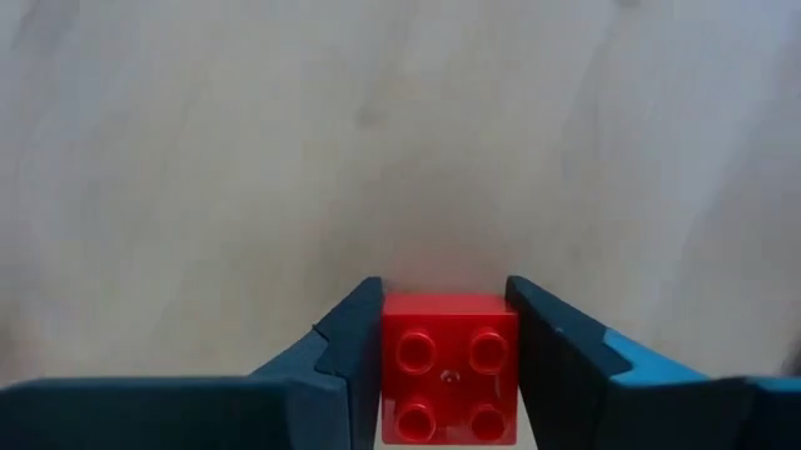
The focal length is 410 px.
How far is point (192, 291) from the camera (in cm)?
11.7
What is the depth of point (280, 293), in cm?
11.7
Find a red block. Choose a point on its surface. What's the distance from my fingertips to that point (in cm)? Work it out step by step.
Where the fingertips would meet: at (441, 299), depth ≈ 11.0 cm
Red block: at (448, 333), depth ≈ 8.8 cm
Ahead = object depth − fingertip depth = 8.8 − 11.0 = -2.2 cm
Right of the fingertips ≈ 0.0 cm
Down from the fingertips ≈ 0.3 cm
Straight-line distance = √(ahead² + right² + down²) = √((-2.2)² + 0.0² + 0.3²) = 2.2 cm
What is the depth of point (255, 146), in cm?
11.2
